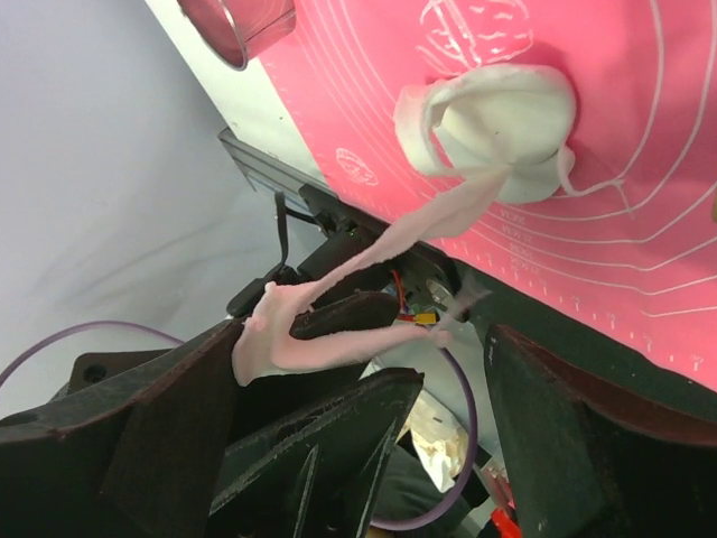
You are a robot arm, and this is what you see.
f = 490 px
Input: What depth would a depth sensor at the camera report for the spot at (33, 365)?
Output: roughly 56.9 centimetres
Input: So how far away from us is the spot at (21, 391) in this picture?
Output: roughly 57.2 centimetres
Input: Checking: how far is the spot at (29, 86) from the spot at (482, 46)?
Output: roughly 47.6 centimetres
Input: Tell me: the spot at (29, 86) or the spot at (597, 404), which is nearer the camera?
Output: the spot at (597, 404)
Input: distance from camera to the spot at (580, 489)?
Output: roughly 8.0 centimetres
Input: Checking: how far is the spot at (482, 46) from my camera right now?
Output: roughly 16.9 centimetres
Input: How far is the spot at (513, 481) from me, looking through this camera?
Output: roughly 11.7 centimetres
